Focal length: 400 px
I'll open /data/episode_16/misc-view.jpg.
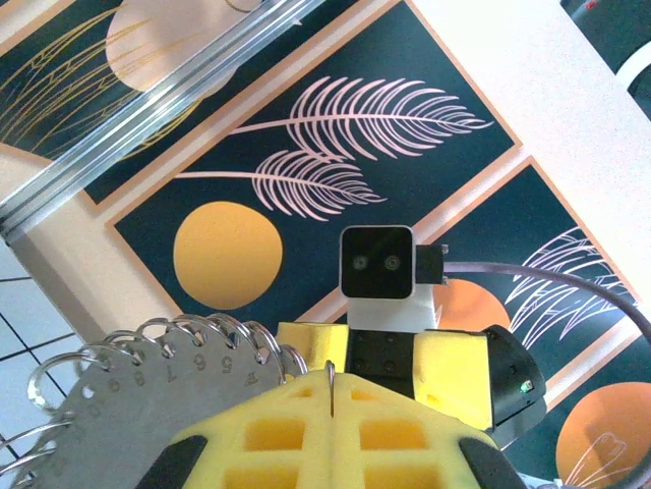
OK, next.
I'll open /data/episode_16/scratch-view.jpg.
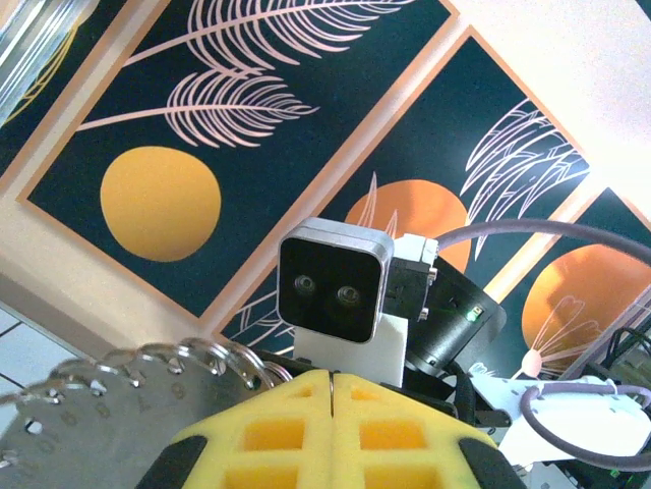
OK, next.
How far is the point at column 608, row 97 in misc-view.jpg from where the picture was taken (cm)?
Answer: 67.6 centimetres
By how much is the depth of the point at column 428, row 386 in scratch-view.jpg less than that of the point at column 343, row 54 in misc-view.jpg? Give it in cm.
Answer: 40.7 centimetres
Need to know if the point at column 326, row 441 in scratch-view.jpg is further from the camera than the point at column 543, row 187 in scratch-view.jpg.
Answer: nope
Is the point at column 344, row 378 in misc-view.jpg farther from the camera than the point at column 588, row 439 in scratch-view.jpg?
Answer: nope
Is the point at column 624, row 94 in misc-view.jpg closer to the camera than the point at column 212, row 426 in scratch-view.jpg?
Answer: nope
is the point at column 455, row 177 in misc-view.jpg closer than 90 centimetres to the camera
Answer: yep
